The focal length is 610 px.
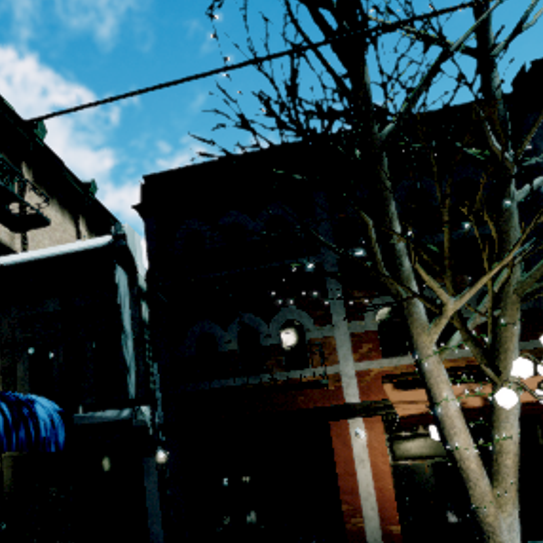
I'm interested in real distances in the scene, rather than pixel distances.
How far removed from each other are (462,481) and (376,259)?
3.13m

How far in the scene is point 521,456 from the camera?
515 inches

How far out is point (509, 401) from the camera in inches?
317

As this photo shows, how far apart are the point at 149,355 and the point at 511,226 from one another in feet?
23.9

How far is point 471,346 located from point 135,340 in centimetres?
694

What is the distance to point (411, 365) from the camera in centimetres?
1355

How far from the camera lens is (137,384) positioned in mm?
12709

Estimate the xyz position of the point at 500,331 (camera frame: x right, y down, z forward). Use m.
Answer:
(3.04, 0.92, 9.29)

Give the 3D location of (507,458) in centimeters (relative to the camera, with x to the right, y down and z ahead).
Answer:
(299, 253, 862)

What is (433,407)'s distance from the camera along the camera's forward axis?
8.70m

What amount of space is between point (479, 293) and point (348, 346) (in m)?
2.82

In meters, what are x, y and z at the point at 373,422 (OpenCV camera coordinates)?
(2.02, 3.27, 13.28)

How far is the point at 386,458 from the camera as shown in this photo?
1306 cm

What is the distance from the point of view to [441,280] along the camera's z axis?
14.0 m

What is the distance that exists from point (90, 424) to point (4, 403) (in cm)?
282

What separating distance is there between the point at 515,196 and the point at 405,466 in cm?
607

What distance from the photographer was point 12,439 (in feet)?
31.1

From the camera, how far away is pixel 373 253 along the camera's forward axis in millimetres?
8406
